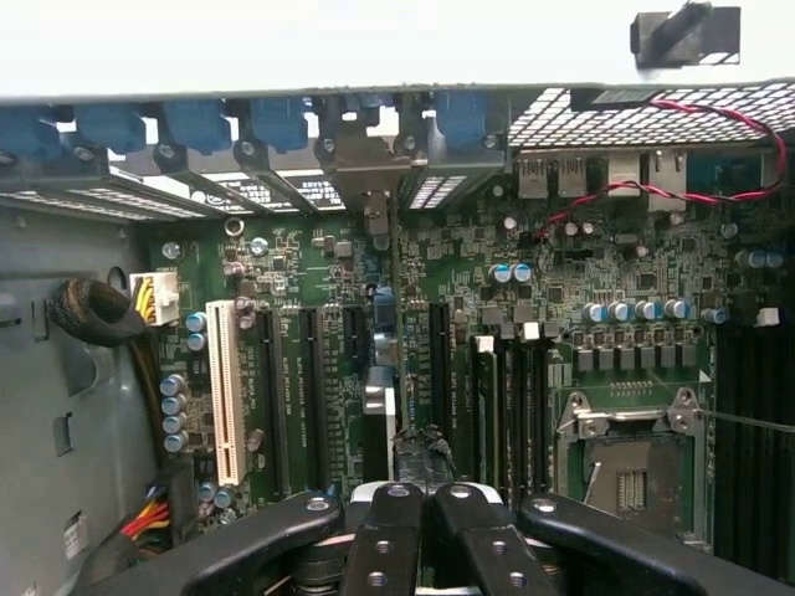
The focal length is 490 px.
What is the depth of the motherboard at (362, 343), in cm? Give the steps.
Real size ≈ 27.4 cm
Opposite edges: (159, 336), (715, 357)
Size in pixels = √((715 − 159)² + (357 − 336)²) = 556 px
Distance from the camera = focal length × real size / size in pixels = 490 × 27.4 / 556 = 24.1 cm
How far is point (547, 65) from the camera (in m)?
0.08
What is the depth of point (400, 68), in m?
0.08
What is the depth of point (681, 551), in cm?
8.5
